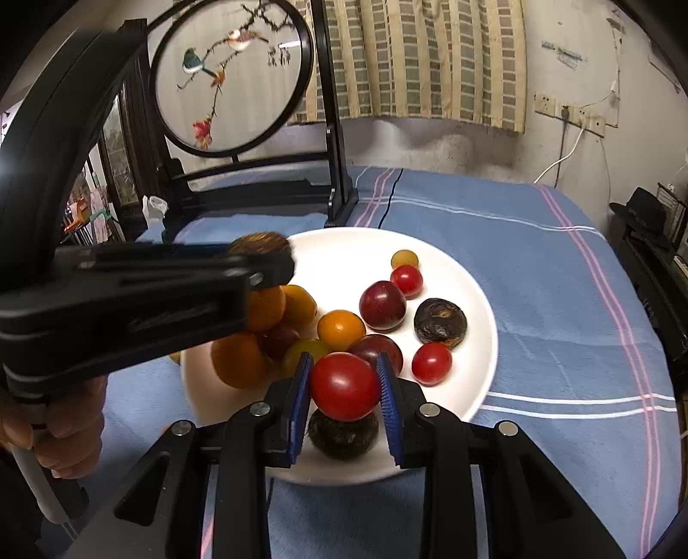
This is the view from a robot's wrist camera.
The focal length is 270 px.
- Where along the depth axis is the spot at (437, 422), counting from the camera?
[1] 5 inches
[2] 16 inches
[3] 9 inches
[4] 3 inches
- [4] 3 inches
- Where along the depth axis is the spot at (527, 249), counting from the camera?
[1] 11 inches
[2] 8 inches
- [1] 11 inches
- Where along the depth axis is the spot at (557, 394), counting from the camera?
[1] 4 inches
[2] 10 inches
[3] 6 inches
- [3] 6 inches
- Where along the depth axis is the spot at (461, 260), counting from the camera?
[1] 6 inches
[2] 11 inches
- [2] 11 inches
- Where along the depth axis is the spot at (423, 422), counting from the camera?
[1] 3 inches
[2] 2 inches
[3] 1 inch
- [1] 3 inches
